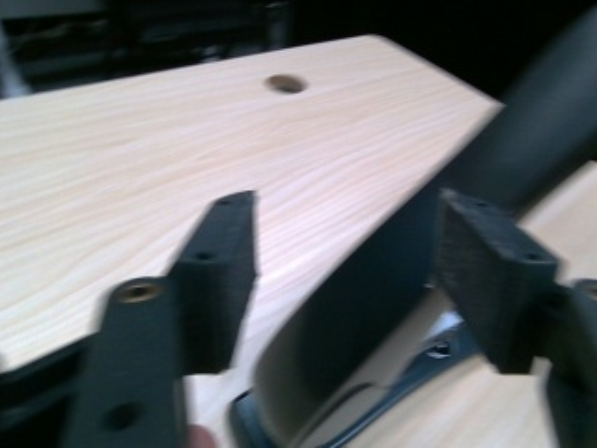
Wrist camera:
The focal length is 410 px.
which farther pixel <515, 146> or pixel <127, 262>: pixel <127, 262>
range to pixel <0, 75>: 1.421m
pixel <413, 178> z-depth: 0.406m
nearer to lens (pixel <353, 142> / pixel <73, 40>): pixel <353, 142>
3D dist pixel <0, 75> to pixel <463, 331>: 1.707m
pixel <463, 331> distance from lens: 0.267m
